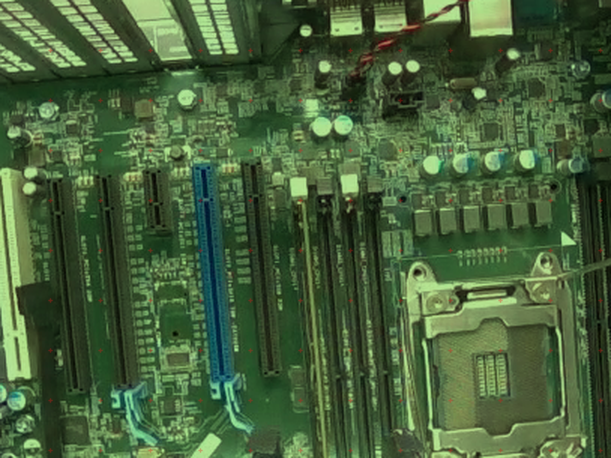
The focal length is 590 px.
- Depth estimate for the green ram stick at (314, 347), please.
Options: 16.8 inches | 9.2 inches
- 9.2 inches
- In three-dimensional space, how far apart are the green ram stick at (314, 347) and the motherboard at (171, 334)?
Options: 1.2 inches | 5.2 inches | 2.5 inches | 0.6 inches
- 2.5 inches
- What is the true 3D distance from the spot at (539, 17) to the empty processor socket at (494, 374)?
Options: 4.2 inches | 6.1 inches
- 6.1 inches
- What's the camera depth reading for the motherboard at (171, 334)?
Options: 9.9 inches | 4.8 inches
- 9.9 inches
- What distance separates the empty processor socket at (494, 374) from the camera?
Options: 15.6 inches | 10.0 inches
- 10.0 inches
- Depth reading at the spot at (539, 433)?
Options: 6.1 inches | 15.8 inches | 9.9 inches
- 9.9 inches
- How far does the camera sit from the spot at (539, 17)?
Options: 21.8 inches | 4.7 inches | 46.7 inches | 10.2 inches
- 10.2 inches
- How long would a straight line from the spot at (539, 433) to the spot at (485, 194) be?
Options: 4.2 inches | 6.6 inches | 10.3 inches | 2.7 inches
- 4.2 inches
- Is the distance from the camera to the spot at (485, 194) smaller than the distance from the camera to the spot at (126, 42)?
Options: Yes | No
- No
